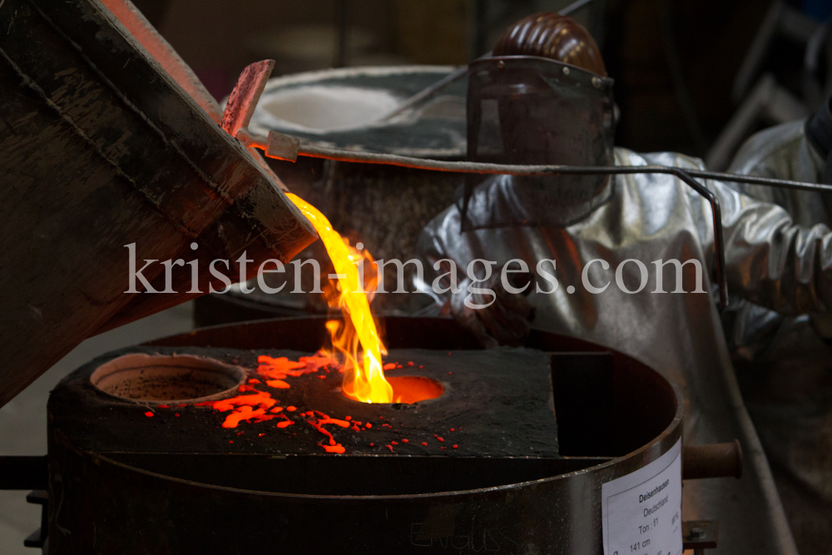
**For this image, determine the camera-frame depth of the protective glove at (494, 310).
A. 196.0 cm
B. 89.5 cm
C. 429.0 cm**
A.

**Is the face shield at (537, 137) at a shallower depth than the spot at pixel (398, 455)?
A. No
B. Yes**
A.

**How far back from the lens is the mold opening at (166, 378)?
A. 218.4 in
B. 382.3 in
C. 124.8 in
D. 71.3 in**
D.

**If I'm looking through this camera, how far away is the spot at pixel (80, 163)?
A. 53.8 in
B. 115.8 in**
A.

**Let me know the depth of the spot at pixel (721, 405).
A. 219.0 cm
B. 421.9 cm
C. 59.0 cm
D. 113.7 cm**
A.

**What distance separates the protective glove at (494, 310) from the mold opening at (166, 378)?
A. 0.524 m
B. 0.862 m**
A.

